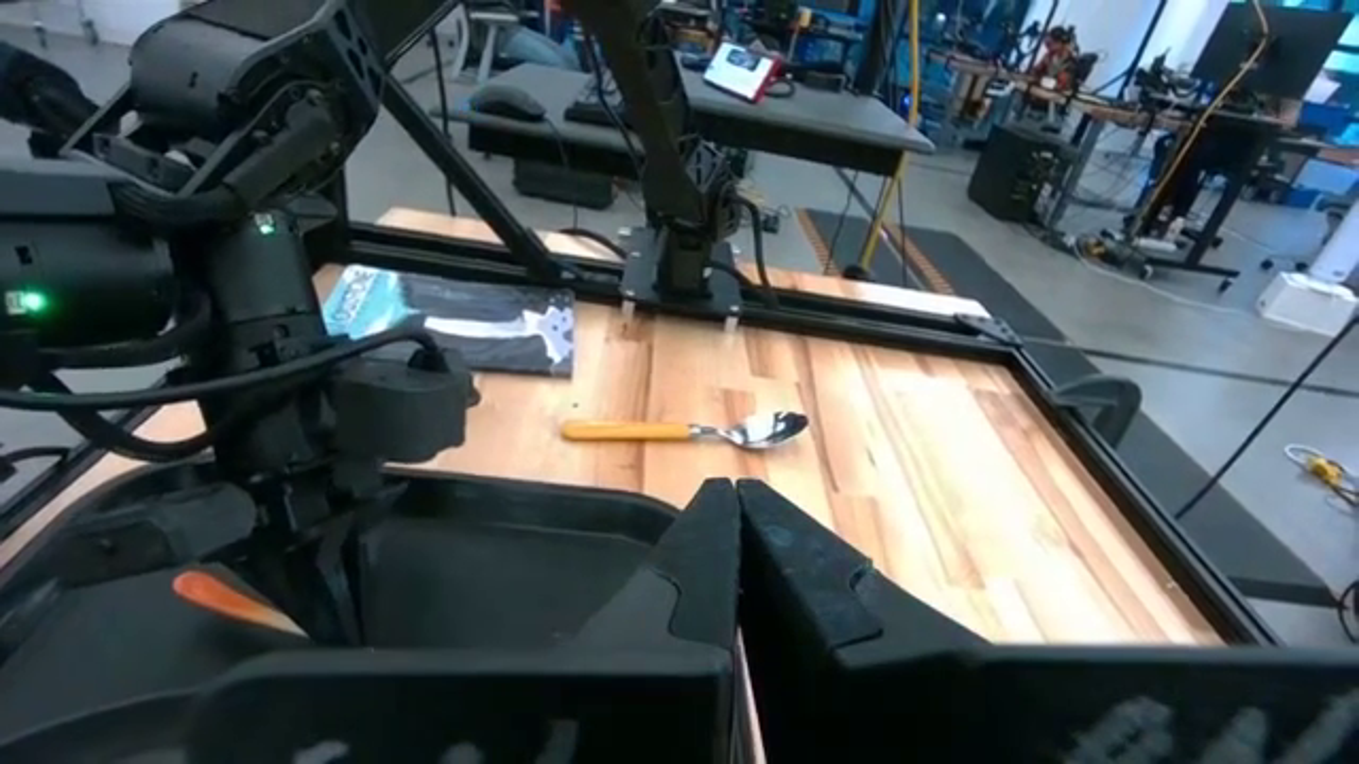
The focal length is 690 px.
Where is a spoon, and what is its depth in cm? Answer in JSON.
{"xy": [200, 586], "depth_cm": 33.6}
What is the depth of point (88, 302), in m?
0.23
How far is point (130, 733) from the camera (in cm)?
27.5
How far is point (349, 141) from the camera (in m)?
0.29
